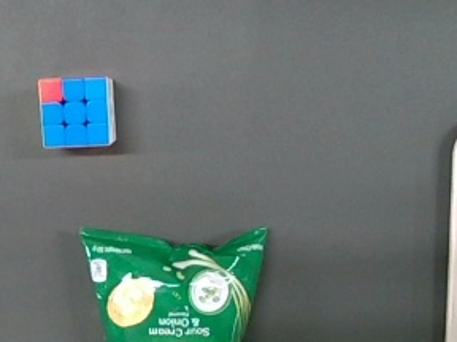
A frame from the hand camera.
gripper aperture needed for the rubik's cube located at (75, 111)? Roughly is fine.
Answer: Approx. 57 mm.
